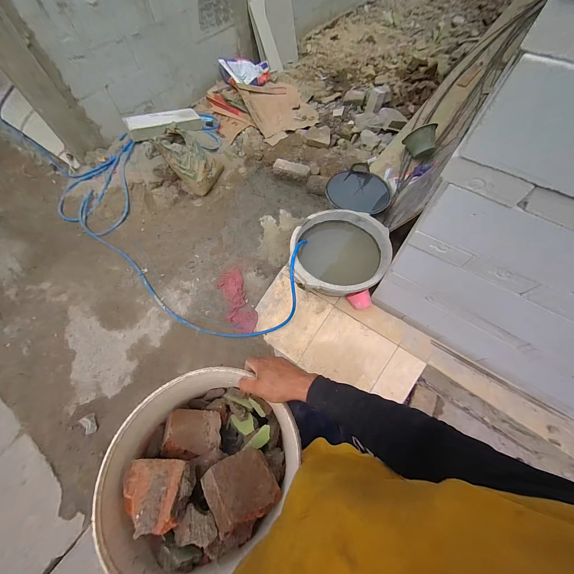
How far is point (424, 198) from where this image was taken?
122.8 cm

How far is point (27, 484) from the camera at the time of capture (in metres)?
1.158

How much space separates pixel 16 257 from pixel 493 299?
2.913m

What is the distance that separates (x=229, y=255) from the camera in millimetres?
1794

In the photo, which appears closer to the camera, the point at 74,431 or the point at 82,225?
the point at 74,431

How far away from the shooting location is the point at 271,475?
1.445 ft

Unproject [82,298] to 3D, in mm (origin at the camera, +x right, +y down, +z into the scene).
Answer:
(-1335, 77, 1591)

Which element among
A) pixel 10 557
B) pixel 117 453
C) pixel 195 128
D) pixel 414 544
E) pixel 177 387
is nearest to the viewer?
pixel 414 544

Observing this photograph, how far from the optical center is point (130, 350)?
1.437 meters

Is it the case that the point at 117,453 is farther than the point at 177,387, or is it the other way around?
the point at 177,387

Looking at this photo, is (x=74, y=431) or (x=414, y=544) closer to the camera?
(x=414, y=544)

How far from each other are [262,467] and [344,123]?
8.789ft

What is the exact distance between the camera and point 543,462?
1.164 metres

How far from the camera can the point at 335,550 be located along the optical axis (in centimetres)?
17.6

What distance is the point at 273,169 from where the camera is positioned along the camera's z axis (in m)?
2.124

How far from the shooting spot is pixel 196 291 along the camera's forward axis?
5.328ft

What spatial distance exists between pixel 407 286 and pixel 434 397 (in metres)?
0.648

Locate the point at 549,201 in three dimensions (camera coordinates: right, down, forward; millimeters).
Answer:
(625, -204, 581)

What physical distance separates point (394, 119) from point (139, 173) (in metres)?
2.237

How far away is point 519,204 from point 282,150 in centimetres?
202.2

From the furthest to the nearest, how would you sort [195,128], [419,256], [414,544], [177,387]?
[195,128] > [419,256] > [177,387] > [414,544]

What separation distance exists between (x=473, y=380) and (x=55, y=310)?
8.143ft

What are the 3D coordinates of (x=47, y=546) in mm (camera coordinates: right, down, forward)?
(-1031, 1113, 1047)
